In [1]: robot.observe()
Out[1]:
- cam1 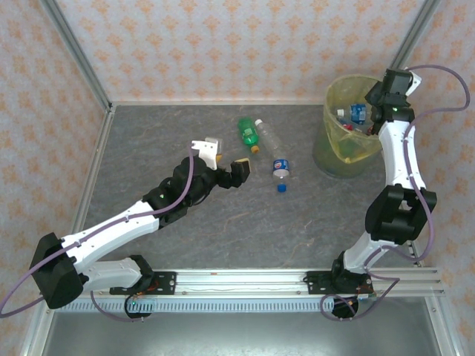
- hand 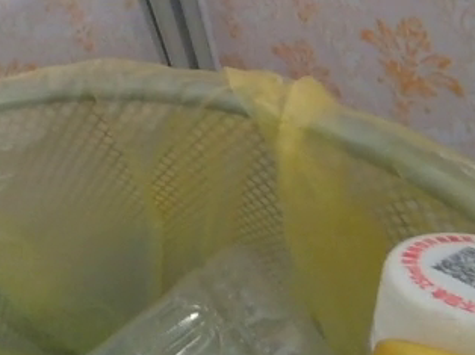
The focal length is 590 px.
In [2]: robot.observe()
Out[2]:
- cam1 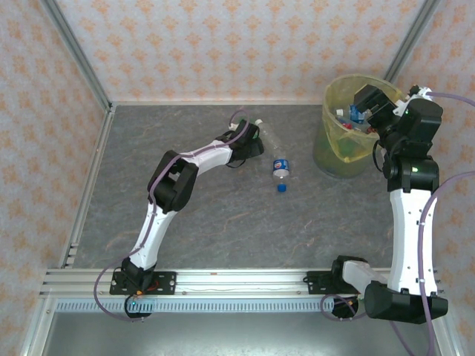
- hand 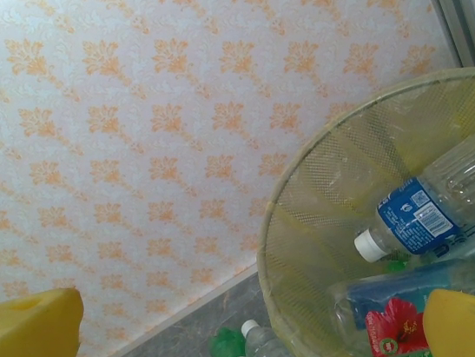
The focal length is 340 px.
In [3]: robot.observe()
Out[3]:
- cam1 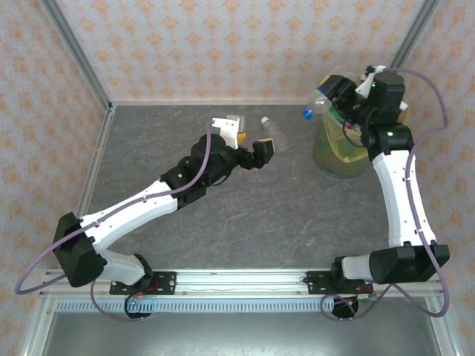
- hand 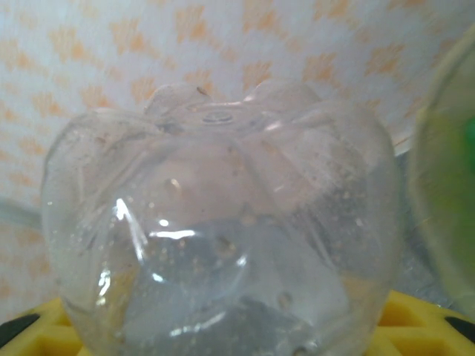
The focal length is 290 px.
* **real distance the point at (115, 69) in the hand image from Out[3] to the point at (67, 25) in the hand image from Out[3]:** 8.1 cm.
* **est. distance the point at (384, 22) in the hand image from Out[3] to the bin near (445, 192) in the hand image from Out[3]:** 29.8 cm.
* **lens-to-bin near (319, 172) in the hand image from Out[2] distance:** 35.6 cm.
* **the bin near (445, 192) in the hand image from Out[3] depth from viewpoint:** 18.6 cm.
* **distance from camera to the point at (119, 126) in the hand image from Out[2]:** 53.1 cm.
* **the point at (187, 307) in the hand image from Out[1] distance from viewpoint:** 16.1 cm.
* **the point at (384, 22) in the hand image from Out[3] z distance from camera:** 38.4 cm.
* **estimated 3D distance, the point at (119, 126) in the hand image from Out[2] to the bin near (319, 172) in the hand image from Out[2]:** 33.0 cm.
